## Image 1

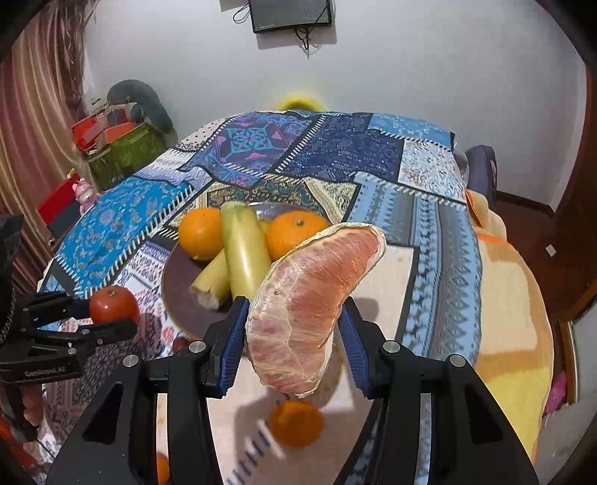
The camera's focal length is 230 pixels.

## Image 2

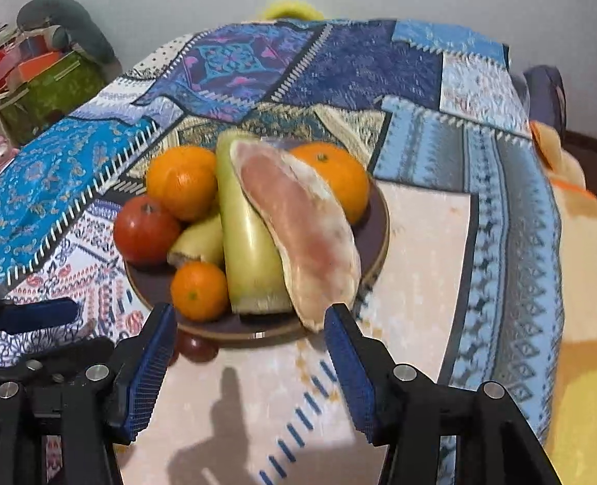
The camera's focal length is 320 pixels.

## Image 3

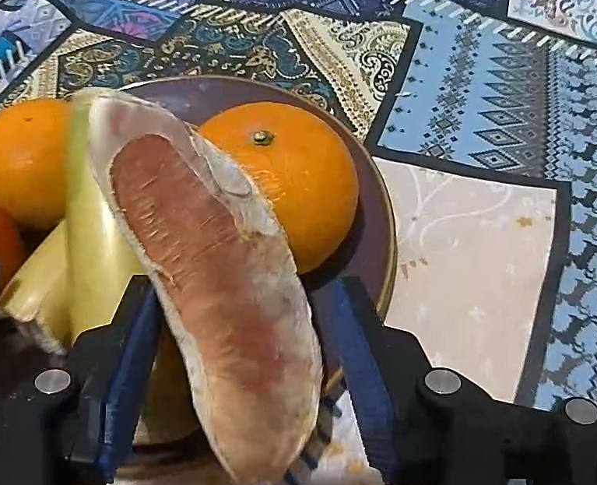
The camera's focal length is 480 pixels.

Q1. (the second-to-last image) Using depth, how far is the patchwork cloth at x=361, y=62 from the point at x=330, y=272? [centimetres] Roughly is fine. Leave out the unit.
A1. 35

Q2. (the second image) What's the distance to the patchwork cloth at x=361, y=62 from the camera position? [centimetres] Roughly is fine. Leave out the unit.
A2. 38

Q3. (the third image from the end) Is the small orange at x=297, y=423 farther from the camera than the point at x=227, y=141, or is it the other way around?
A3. point at x=227, y=141

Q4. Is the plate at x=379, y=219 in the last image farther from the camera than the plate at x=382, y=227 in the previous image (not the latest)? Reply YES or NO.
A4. NO

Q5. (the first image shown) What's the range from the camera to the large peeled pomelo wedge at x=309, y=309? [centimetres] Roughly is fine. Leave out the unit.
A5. 10

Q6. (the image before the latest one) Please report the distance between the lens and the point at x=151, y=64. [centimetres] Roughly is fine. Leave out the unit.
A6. 44

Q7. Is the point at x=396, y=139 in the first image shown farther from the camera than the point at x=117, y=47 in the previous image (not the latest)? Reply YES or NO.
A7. NO

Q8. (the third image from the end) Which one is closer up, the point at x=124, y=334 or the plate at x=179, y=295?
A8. point at x=124, y=334

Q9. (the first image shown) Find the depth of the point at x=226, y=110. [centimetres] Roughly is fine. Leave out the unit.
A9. 118

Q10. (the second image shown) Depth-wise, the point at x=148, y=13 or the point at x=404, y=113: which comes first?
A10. point at x=404, y=113

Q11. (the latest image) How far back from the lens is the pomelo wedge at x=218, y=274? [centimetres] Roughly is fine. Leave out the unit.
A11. 12

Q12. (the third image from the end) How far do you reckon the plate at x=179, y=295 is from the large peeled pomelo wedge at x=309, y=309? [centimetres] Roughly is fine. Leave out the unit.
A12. 16

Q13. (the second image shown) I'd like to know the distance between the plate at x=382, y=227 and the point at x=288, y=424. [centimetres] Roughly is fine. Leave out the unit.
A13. 13

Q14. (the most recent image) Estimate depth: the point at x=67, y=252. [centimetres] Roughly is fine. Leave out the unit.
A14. 14

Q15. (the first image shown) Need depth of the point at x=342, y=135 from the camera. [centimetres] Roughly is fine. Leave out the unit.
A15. 43

